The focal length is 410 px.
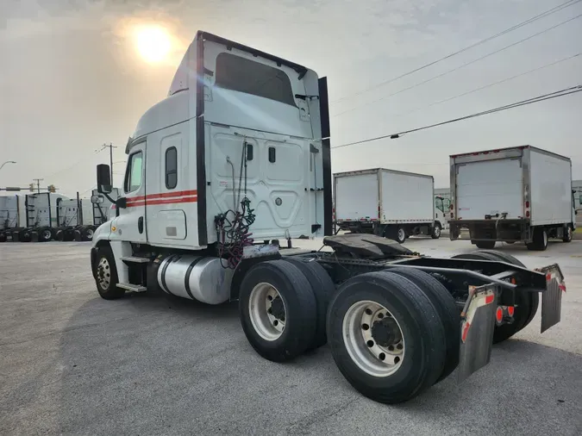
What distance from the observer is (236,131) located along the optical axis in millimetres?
6082

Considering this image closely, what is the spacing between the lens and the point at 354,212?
68.2 ft

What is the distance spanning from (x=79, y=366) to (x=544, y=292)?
457 cm

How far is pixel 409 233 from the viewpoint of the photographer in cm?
2255

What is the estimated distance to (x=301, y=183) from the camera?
6977 millimetres

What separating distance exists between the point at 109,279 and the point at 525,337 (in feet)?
22.2

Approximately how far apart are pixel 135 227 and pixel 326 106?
3.87 meters

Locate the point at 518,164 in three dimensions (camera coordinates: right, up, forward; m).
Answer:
(7.87, 1.86, 14.13)

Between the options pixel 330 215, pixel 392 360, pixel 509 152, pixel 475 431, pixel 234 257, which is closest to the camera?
pixel 475 431

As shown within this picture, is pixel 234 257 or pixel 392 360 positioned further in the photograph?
pixel 234 257

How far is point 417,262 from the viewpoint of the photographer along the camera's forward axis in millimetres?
4516

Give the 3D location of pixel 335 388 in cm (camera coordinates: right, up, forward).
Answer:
(39, -148, 356)

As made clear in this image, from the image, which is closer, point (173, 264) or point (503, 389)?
point (503, 389)

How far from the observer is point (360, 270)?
449cm

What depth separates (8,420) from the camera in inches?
123

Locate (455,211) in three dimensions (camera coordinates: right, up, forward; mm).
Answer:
(6366, 250, 15805)

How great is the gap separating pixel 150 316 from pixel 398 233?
17.2 metres

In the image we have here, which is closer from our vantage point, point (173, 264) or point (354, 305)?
point (354, 305)

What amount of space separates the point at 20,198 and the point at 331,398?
3901cm

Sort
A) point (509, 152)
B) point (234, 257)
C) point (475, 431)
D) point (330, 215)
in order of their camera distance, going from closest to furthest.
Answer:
point (475, 431), point (234, 257), point (330, 215), point (509, 152)

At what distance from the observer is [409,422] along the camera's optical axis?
2.95 metres

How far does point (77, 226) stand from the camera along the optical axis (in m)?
33.2

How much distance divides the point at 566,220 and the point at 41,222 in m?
36.6
